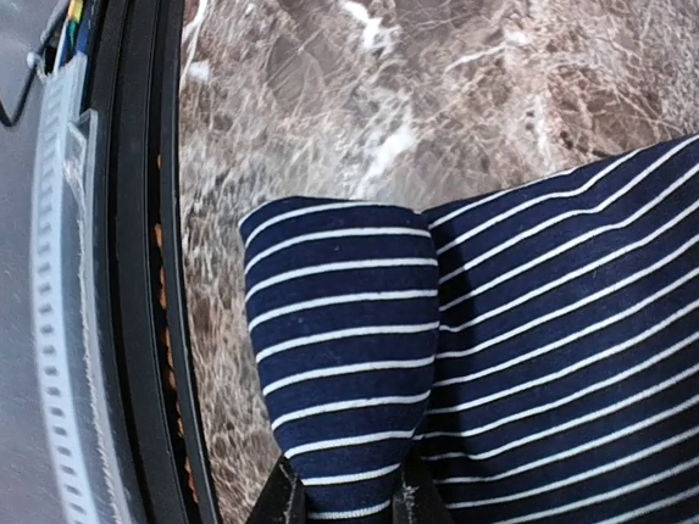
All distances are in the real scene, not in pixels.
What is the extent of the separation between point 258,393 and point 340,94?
0.098 metres

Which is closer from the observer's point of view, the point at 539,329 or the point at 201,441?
the point at 539,329

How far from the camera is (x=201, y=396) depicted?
13.6 cm

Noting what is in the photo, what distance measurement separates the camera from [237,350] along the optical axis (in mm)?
131

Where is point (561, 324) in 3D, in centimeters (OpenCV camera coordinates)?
(4.7, 1.4, 8.4)

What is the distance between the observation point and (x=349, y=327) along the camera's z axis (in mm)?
75

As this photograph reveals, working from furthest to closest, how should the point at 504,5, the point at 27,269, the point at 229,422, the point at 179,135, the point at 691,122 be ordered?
the point at 27,269 → the point at 179,135 → the point at 229,422 → the point at 504,5 → the point at 691,122

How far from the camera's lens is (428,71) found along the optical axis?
11.4 cm

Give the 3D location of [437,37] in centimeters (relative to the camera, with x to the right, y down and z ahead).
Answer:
(2.7, -6.9, 11.4)

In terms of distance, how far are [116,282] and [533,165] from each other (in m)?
0.162

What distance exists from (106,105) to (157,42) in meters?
0.042

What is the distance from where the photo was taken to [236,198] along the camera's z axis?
137 millimetres

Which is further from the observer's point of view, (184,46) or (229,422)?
(184,46)

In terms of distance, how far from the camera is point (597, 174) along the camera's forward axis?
0.087 m

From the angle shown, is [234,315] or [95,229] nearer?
[234,315]

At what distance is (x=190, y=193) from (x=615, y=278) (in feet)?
0.452

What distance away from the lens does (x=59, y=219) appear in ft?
0.591

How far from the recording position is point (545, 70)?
0.329 feet

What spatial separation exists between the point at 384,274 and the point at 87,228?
15.8 cm

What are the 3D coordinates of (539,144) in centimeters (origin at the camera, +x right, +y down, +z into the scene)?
(5.0, -3.1, 10.0)

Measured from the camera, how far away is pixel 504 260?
9.3 centimetres

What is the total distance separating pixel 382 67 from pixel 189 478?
0.536 feet

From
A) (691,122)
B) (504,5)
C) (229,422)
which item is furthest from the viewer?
(229,422)
